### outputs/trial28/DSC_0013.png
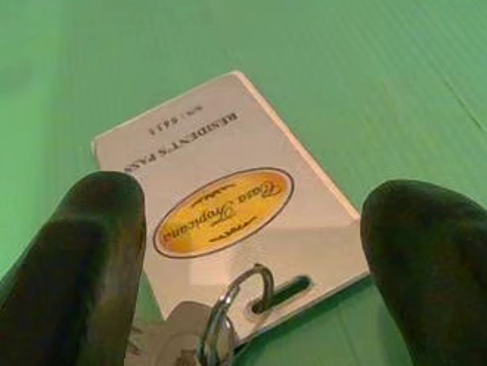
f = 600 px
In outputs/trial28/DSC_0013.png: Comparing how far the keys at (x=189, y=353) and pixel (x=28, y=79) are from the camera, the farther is pixel (x=28, y=79).
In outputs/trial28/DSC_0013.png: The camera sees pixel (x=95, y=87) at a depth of 23.0cm.
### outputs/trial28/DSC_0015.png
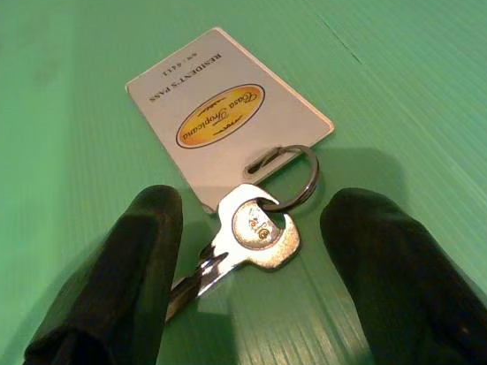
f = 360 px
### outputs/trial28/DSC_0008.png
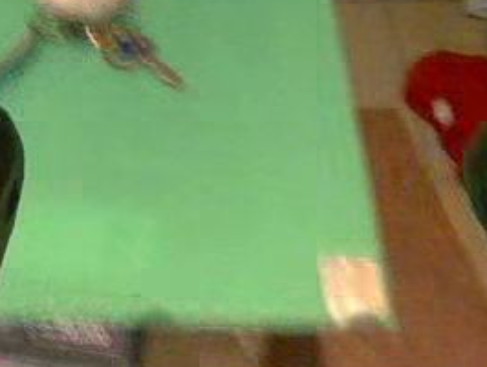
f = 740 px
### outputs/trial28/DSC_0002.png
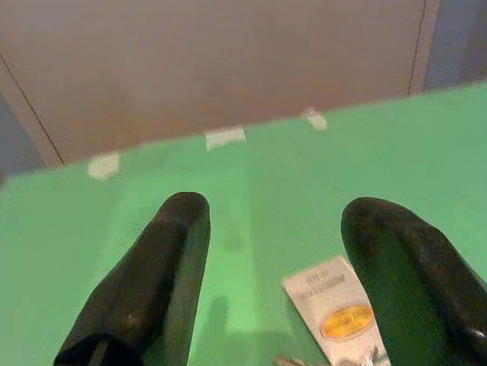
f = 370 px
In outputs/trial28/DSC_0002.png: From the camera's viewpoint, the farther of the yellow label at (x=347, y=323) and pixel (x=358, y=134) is pixel (x=358, y=134).
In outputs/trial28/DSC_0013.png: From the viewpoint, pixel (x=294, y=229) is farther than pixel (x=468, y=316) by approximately 7.8cm.
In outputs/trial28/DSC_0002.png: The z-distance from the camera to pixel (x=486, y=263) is 27.2cm.
